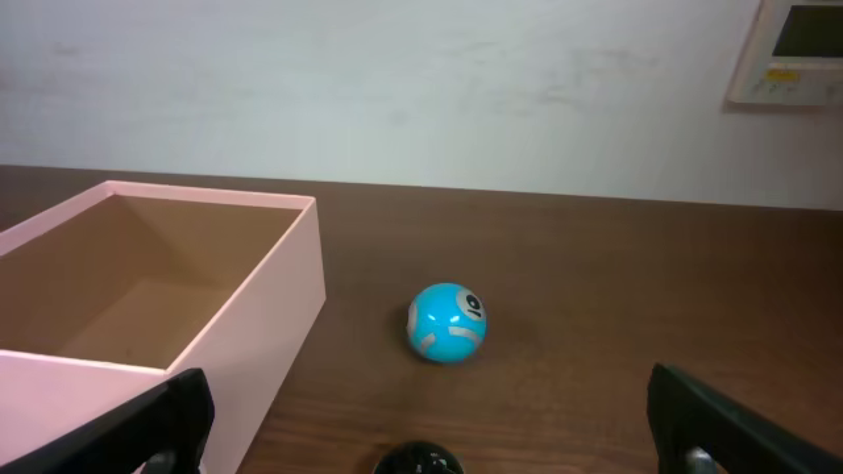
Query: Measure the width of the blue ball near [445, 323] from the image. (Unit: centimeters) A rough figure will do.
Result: 6 centimeters
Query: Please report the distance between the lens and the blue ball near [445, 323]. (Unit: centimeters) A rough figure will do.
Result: 30 centimeters
